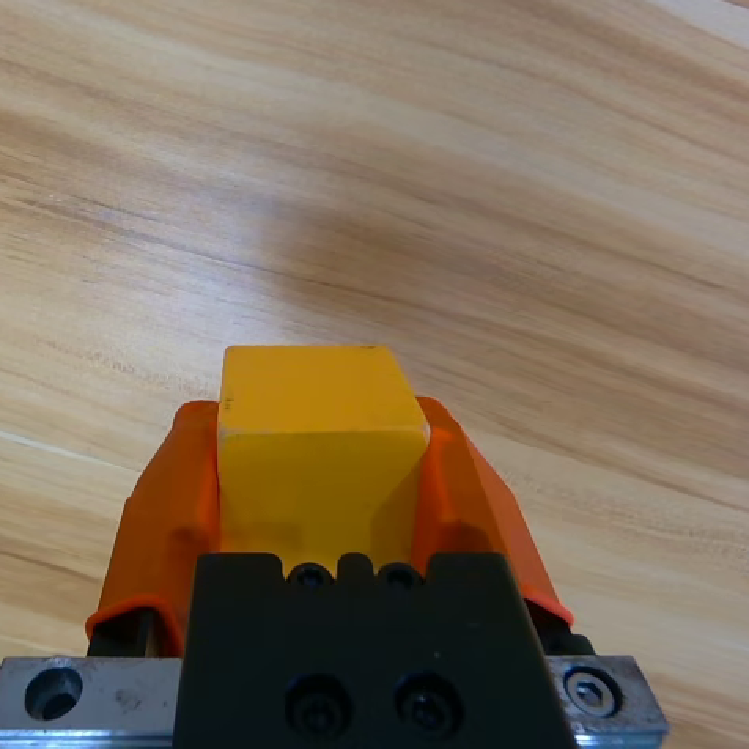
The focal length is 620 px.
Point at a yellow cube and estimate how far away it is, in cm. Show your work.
Location: (321, 425)
Opposite edges: (217, 459), (419, 459)
Apparent span = 419 - 217 = 202 px
True span: about 3.9 cm
Depth = focal length * true span / apparent span = 620 * 3.9 / 202 = 12.0 cm
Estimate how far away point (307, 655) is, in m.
0.070
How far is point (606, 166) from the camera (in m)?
0.203
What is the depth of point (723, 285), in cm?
21.5
